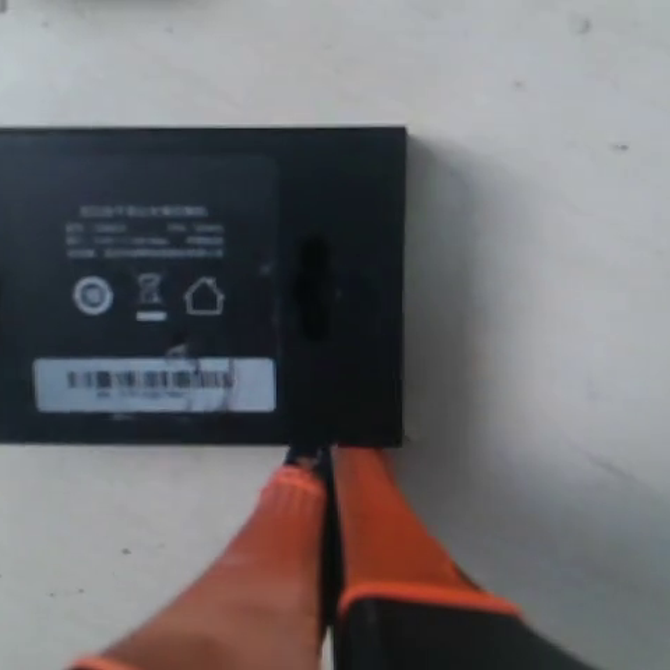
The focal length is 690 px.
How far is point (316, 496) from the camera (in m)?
0.094
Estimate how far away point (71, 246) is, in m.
0.110
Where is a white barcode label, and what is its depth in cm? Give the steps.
Position in the image: (154, 387)
Opposite edges: (34, 385), (274, 385)
Size in pixels = 274 − 34 = 240 px
Actual size ≈ 4.0 cm
Distance from the camera = focal length × actual size / size in pixels = 690 × 4.0 / 240 = 11.5 cm
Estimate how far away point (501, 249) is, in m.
0.127
